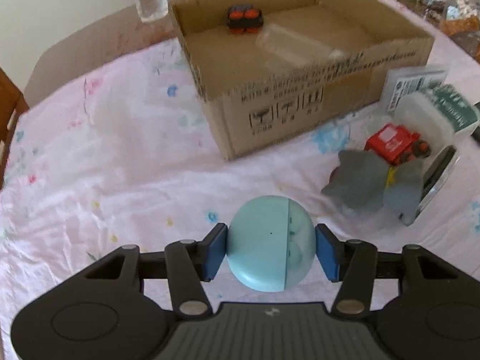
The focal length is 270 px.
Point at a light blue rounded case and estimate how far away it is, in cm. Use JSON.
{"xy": [271, 242], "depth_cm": 13.3}
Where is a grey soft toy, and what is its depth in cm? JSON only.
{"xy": [364, 186], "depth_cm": 18.1}
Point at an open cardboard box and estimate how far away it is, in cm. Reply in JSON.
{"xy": [311, 97], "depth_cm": 21.8}
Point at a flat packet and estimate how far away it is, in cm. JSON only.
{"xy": [415, 86], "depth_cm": 24.0}
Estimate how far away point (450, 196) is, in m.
0.21
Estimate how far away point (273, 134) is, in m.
0.23
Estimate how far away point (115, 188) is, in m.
0.22
